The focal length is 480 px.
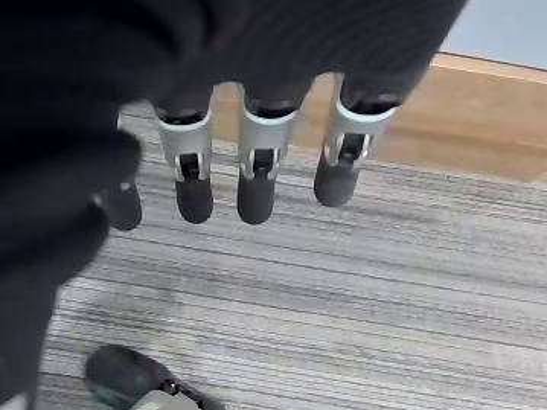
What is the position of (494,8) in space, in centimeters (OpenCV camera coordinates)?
(20.0, -17.8, 52.8)

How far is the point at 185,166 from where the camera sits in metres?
0.182

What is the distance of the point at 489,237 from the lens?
716 mm

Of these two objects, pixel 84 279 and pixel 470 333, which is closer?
pixel 84 279

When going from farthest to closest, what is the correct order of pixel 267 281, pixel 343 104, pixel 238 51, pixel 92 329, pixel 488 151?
pixel 488 151 → pixel 267 281 → pixel 92 329 → pixel 343 104 → pixel 238 51

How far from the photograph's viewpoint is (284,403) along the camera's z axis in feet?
1.843

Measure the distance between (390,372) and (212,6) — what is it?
0.607 meters

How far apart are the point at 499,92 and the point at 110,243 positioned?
1.568 ft

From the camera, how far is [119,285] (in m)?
0.568

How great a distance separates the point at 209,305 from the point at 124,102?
1.763ft

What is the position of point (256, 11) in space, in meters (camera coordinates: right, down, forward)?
(-0.003, -0.031, 0.085)

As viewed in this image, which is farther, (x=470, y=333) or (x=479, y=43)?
(x=470, y=333)

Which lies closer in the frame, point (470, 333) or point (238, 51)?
point (238, 51)

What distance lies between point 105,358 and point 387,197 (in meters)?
0.432

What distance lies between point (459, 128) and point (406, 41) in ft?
2.011

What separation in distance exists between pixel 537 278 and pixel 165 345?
50.3cm

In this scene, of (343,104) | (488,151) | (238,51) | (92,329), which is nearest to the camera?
(238,51)

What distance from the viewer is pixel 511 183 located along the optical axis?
2.480 feet

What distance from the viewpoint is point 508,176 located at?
756 mm

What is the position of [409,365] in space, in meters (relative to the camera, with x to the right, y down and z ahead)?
(0.169, 0.202, 0.619)

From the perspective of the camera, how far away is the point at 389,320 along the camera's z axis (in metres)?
0.636

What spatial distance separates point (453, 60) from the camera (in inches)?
23.08

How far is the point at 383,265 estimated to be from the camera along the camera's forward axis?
26.10 inches
